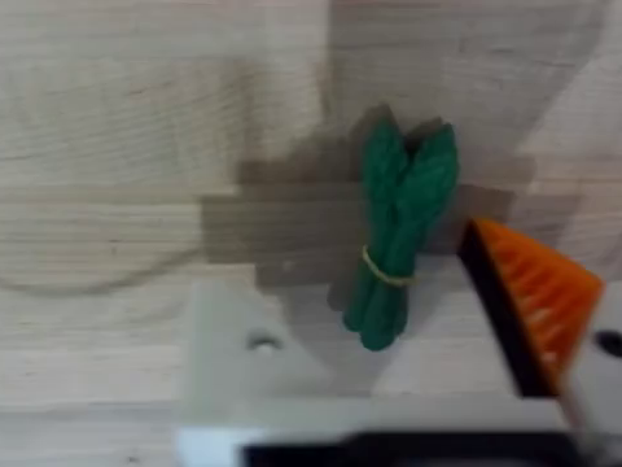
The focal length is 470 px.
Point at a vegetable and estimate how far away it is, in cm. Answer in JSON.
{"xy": [398, 230], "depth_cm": 16.5}
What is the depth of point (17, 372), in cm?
22.6
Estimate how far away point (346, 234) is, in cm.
19.2
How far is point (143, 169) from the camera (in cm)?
17.5
